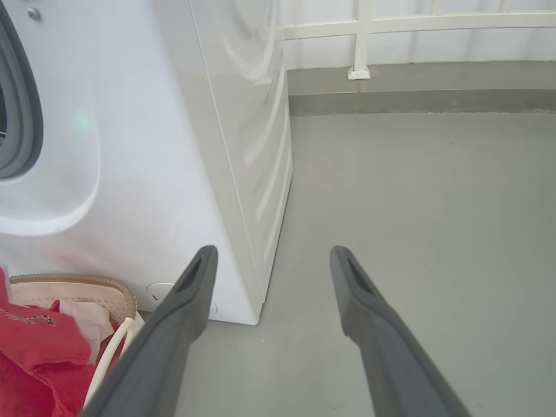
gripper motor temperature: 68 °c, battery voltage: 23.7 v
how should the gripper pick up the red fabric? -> pinch a loose fold gently and lift it slowly so it doesn't snag on the basket or bag.
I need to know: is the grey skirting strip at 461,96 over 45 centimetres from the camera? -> yes
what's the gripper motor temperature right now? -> 68 °c
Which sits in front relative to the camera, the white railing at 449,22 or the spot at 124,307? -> the spot at 124,307
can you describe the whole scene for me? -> a white front-loading appliance, which looks like a washing machine, stands on a smooth grey floor with a pale railing behind it. at the lower left there's a basket or bag holding red and pale fabric. two grey gripper fingers reach in from the bottom, with nothing between them.
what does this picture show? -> it shows an open gripper over a grey floor, beside a white front-loading machine and some red fabric.
